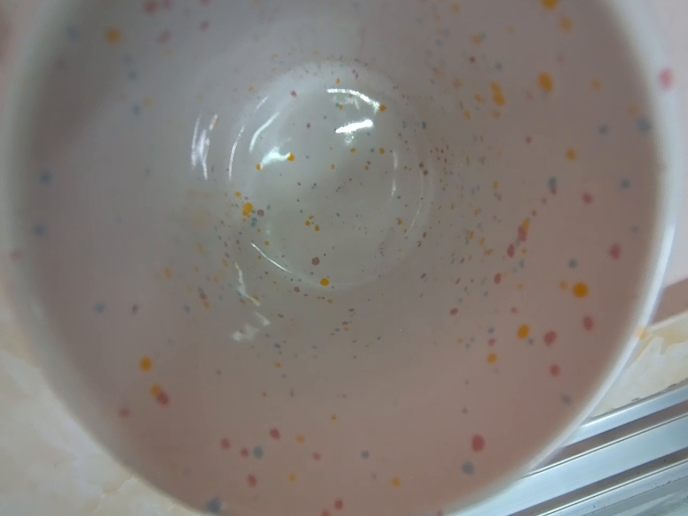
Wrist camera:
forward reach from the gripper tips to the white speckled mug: 59 mm
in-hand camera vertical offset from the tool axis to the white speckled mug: Up by 55 mm
